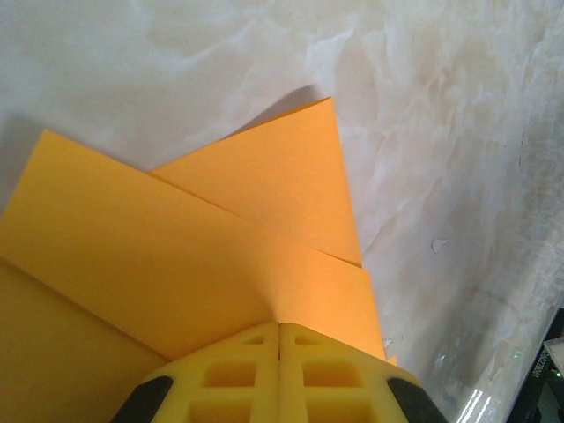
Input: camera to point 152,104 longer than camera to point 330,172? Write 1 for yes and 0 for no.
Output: 0
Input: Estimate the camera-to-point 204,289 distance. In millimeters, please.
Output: Estimated at 77 mm.
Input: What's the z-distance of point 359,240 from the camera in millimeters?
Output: About 116 mm.
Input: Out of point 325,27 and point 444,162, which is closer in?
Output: I'd say point 325,27.
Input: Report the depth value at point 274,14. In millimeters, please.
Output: 80 mm.
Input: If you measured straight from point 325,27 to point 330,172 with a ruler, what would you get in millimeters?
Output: Close to 38 mm.
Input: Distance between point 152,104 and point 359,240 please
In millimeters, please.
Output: Roughly 78 mm.
